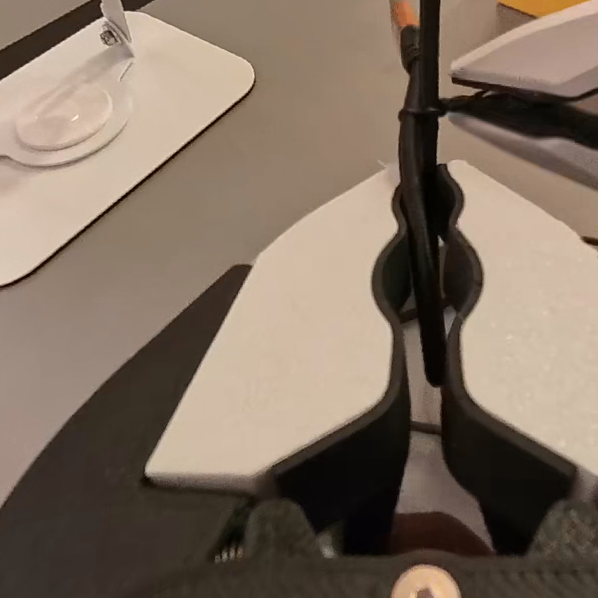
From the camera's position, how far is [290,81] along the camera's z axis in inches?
16.03

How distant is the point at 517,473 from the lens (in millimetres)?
66

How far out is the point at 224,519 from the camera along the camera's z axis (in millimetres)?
67

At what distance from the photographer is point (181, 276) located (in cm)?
34.6

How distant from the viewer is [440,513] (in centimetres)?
25.3

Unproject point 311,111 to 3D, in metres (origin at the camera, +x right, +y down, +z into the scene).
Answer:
(0.012, -0.133, 0.389)

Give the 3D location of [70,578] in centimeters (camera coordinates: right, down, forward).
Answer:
(-2.0, 2.6, 6.6)

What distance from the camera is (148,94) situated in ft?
1.395

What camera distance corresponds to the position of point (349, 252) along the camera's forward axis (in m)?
0.097

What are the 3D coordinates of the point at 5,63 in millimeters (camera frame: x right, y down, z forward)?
(-220, -189, 483)

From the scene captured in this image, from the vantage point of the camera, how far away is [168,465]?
0.240 ft

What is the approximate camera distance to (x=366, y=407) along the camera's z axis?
0.240 feet
